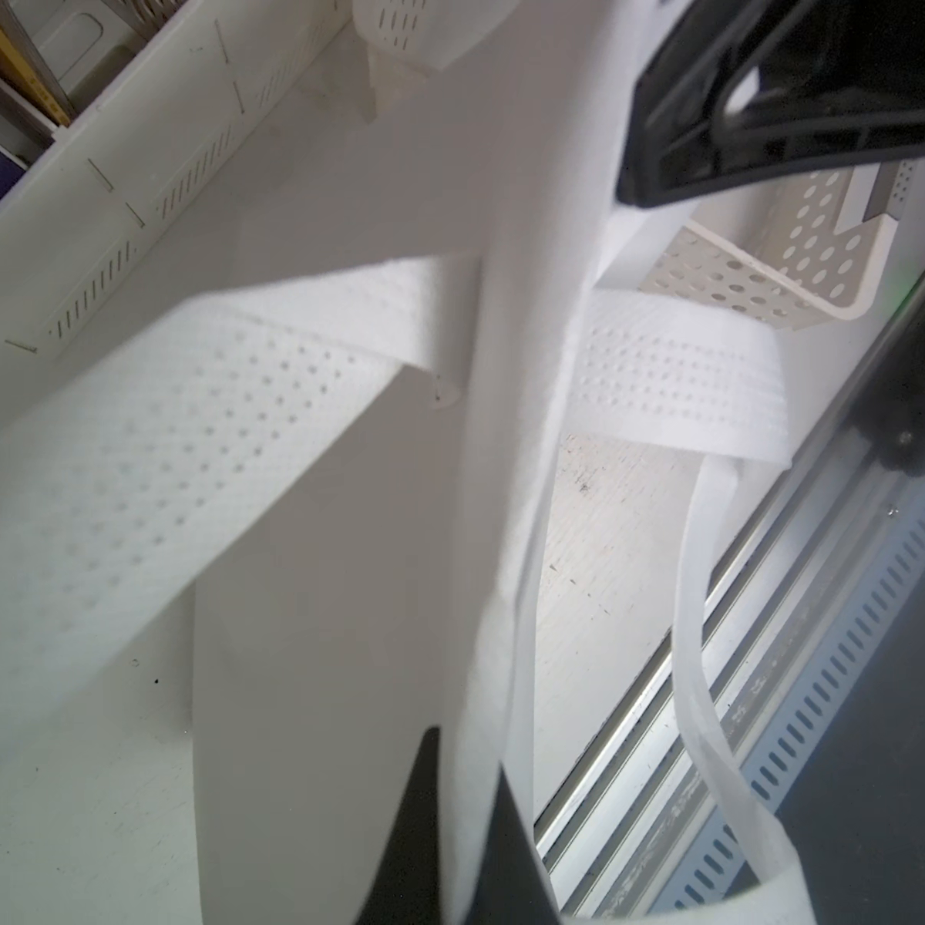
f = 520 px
* **forward reach from the fingertips to the perforated basket near column 783, row 287:** 22 cm
* **lateral correction for the perforated basket near column 783, row 287:** right
* **vertical error from the gripper axis to the perforated basket near column 783, row 287, wrist view:** up by 4 cm
